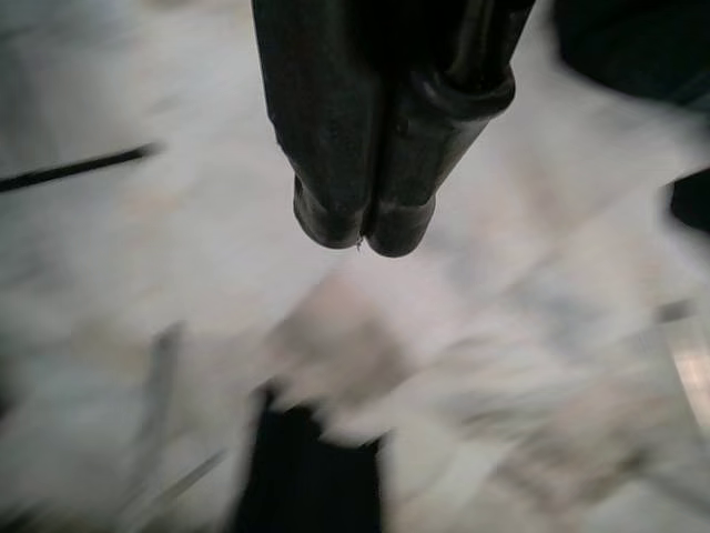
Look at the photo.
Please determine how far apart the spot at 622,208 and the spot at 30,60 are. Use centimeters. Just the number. 112.8
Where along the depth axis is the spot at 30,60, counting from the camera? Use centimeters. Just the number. 81.5
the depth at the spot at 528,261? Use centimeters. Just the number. 85.3
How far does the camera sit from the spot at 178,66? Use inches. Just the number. 31.0
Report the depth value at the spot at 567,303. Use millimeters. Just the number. 883
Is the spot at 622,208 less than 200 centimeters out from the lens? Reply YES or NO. YES
